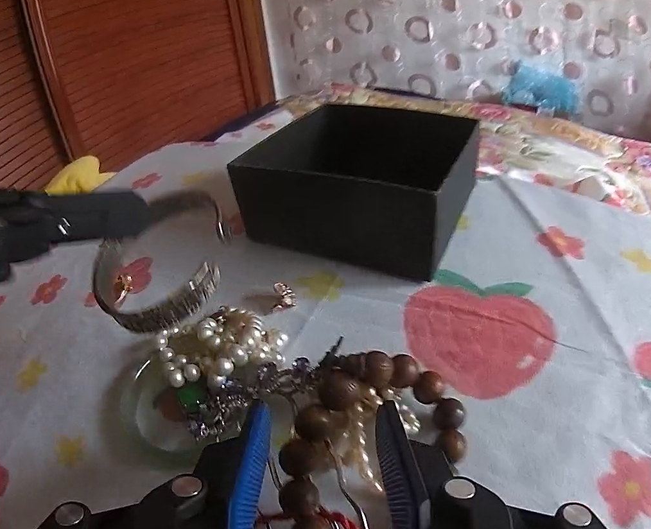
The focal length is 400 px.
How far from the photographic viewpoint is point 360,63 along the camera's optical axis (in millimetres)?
1983

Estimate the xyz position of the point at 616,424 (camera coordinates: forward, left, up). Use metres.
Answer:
(0.130, -0.131, -0.066)

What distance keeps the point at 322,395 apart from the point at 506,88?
6.760ft

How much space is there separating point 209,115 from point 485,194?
1.09m

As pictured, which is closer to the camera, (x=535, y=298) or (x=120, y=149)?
(x=535, y=298)

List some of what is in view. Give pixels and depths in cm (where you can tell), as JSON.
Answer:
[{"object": "box", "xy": [357, 183], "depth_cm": 19.3}, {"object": "bed", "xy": [613, 369], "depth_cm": 15.2}, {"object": "cuff bracelet", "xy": [158, 293]}]

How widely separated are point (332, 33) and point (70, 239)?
2.21 metres

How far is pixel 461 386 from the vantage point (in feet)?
0.52

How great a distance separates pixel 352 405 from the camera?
130 mm

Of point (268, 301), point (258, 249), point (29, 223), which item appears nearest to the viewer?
point (29, 223)

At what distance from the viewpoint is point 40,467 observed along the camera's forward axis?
0.14 metres

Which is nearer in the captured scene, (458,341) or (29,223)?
(29,223)

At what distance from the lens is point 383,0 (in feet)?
5.57

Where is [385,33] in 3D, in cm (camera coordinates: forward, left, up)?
(181.4, -31.1, 123.1)

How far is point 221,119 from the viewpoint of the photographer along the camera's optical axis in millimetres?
1215

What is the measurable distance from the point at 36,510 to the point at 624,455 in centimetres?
26.9

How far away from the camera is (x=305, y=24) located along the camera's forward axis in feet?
6.39

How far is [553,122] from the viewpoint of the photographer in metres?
1.10
